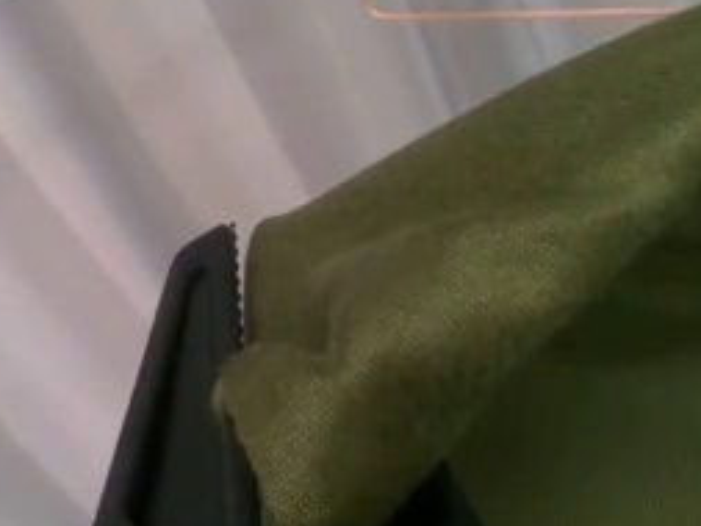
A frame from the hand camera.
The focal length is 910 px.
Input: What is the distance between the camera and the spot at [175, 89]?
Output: Maybe 104.2 cm.
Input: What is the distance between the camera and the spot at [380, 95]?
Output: Maybe 114.5 cm.
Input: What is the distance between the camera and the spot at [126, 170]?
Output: Maybe 106.7 cm.
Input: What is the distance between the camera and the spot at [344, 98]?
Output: Maybe 113.2 cm.
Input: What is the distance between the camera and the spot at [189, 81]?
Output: Maybe 104.3 cm.
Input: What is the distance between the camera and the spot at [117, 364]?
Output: Maybe 121.6 cm.
